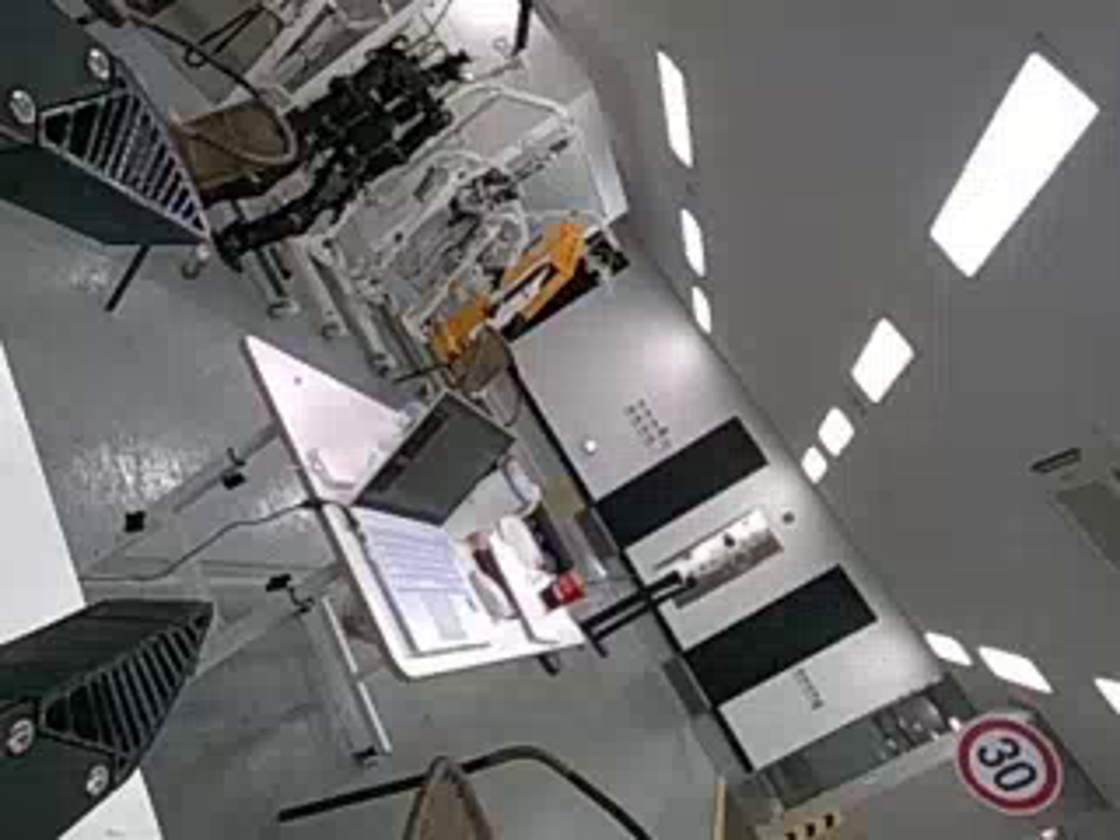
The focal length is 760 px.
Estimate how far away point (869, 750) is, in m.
8.281
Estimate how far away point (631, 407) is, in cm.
831.5
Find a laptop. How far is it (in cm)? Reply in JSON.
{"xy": [449, 453], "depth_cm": 128.6}
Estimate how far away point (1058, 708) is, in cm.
572.9
